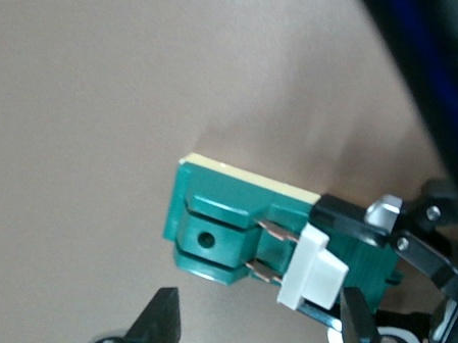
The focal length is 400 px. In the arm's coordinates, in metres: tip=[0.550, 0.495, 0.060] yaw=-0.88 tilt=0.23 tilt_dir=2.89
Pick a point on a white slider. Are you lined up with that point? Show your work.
White slider: at (313, 266)
Where the gripper would land: (271, 278)
Error right in the picture ~ 0.020 m
Error up in the picture ~ 0.012 m
Picture right, in the arm's axes = (cos(yaw), sin(yaw)) = (cos(-0.88), sin(-0.88)) = (0.637, -0.771)
Picture up, in the arm's axes = (-sin(yaw), cos(yaw)) = (0.771, 0.637)
Move = error right * picture right + error up * picture up = 0.020 * (0.637, -0.771) + 0.012 * (0.771, 0.637) = (0.022, -0.008) m
Goal = tip + move = (0.550, 0.495) + (0.022, -0.008) = (0.572, 0.487) m
Length of the move = sqrt(0.022**2 + (-0.008)**2) = 0.023 m
Lined up (within 0.02 m)? 0.023 >= 0.02, so no
